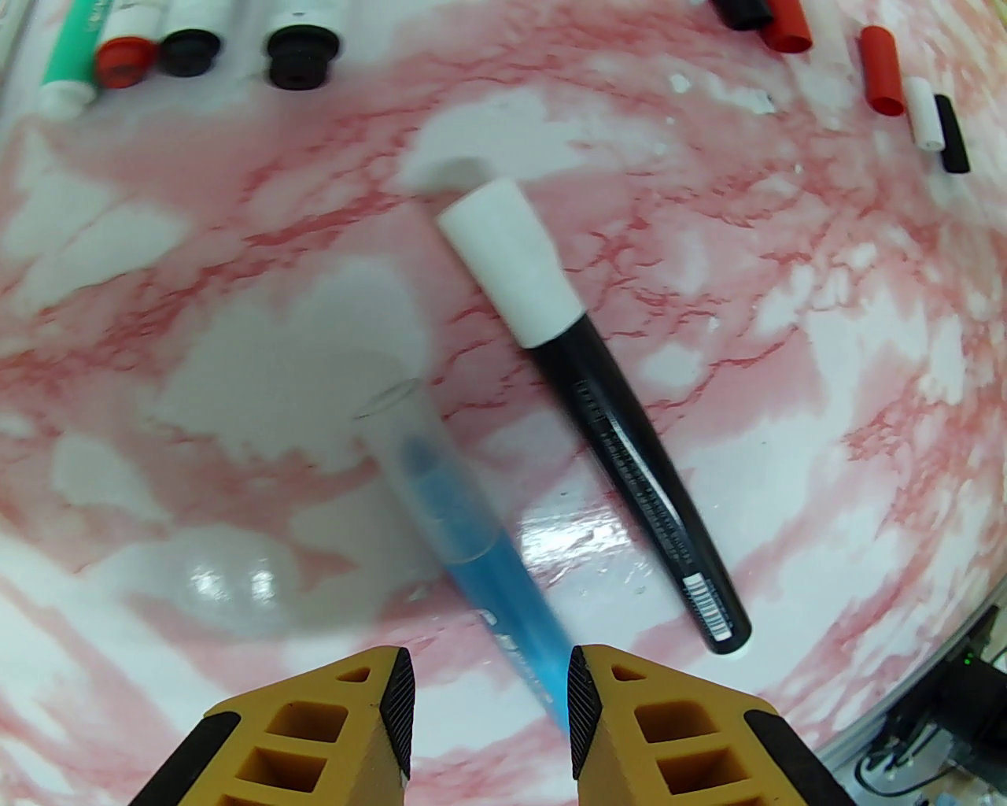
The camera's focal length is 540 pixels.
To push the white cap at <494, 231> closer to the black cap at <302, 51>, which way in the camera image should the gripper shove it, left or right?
left
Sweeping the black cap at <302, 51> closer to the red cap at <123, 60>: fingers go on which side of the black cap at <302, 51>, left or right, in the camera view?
right
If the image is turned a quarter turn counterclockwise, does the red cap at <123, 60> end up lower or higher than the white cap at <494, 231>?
lower
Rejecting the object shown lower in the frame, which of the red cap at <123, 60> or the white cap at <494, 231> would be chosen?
the red cap
